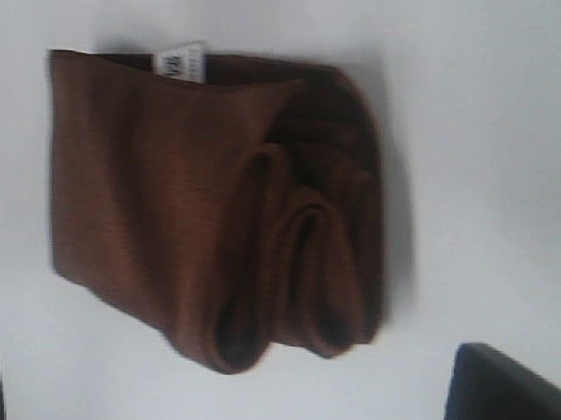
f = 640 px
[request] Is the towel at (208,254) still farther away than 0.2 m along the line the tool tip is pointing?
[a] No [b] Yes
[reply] [a]
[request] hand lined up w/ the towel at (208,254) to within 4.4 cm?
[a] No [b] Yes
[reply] [b]
